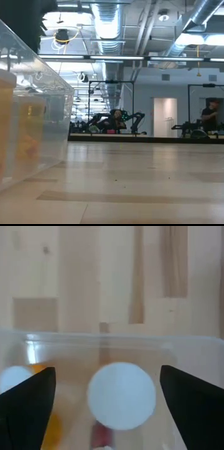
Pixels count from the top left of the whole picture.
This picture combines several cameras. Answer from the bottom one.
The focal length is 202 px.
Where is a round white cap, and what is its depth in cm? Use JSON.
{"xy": [122, 395], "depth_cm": 12.8}
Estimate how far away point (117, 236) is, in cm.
20.2
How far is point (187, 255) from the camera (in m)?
0.199
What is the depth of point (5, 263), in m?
0.205
